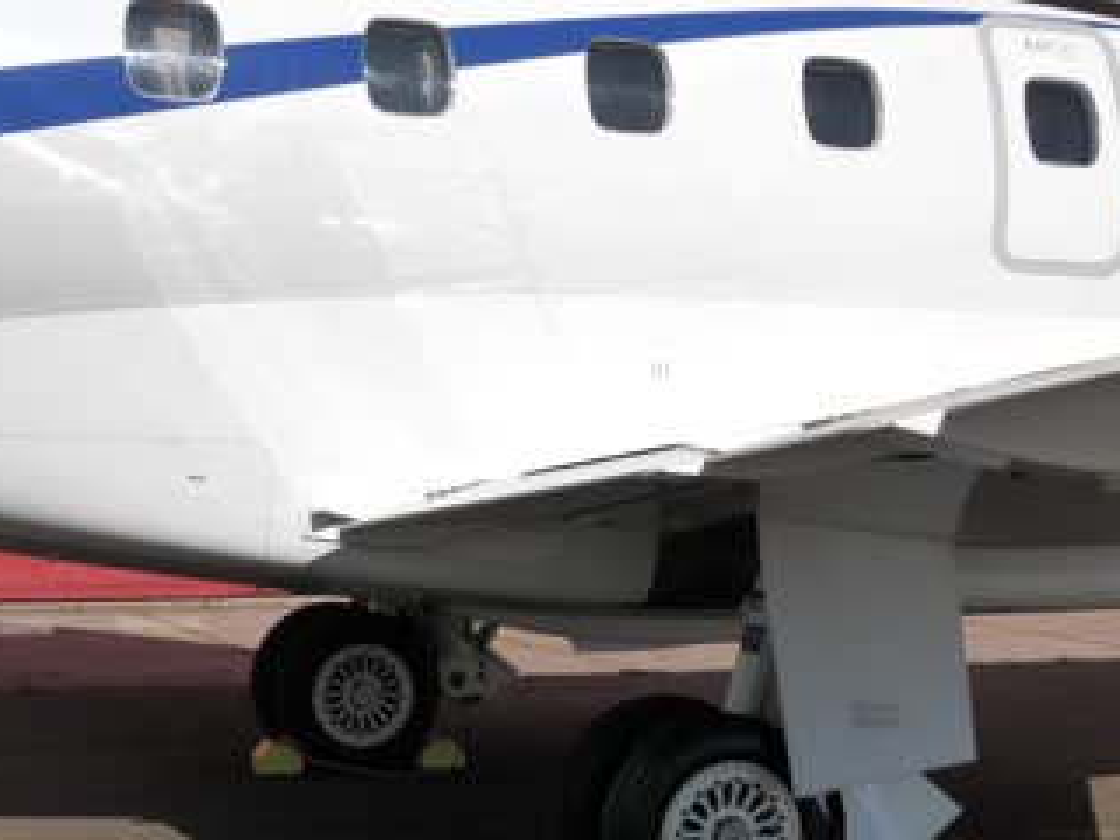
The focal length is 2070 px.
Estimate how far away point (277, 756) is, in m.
9.000
